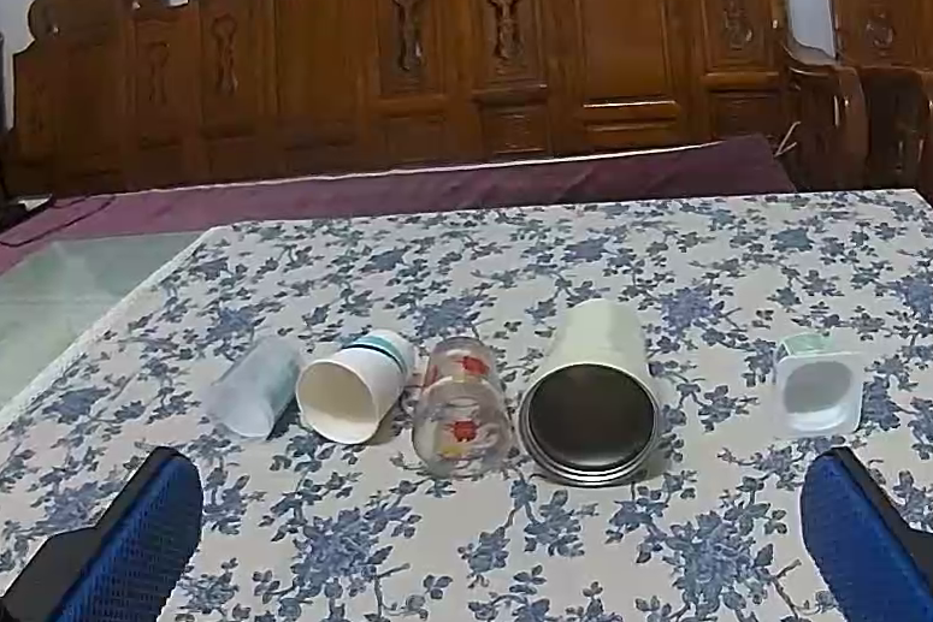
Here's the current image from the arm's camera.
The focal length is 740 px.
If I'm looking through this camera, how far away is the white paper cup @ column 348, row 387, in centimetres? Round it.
That's 53 cm.
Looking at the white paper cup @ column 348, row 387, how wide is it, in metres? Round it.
Best guess: 0.06 m.
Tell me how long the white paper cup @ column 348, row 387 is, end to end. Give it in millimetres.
Roughly 98 mm at its longest.
